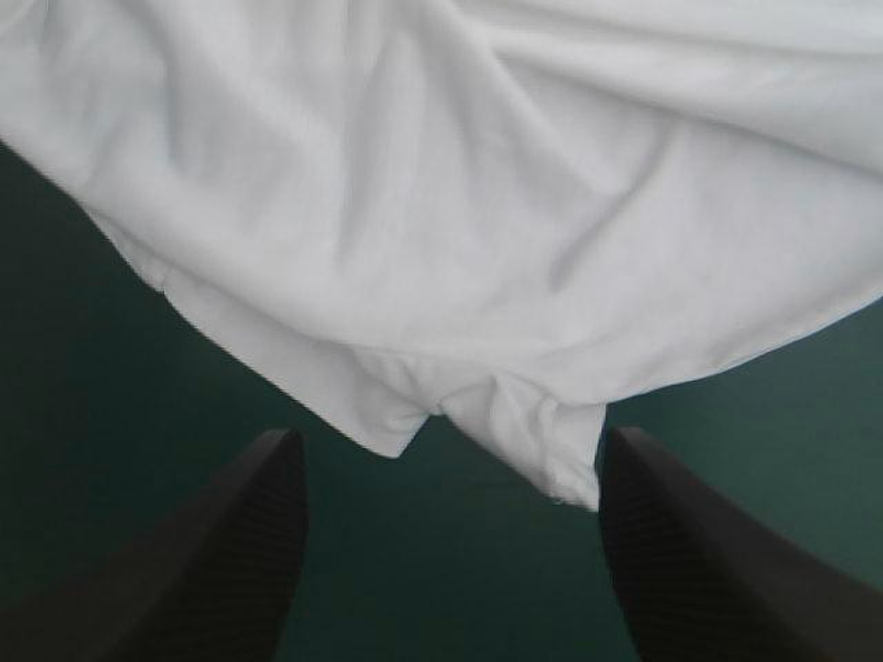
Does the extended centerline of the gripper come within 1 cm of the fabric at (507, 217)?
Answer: No.
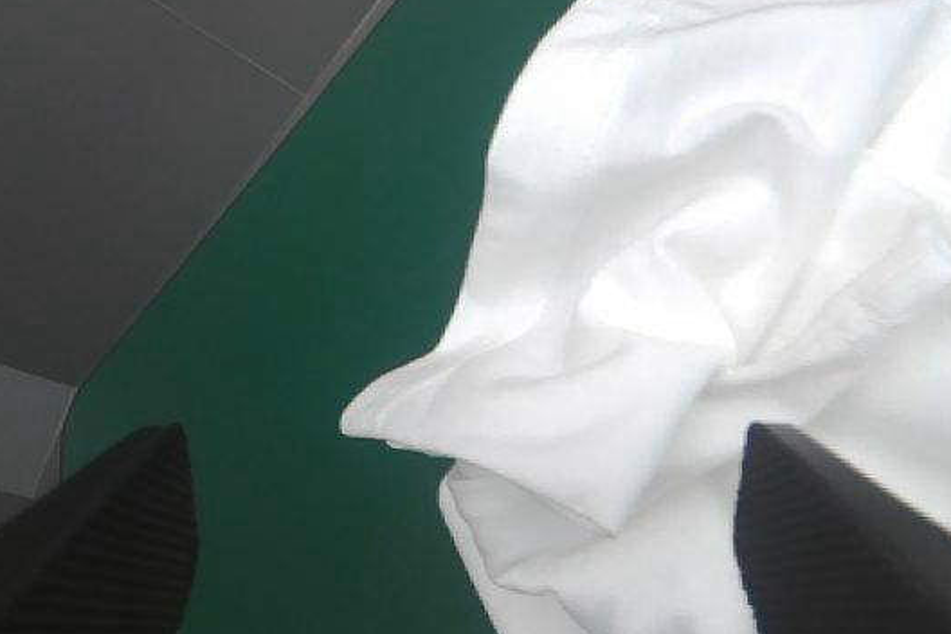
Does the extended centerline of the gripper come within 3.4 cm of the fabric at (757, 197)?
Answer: No.
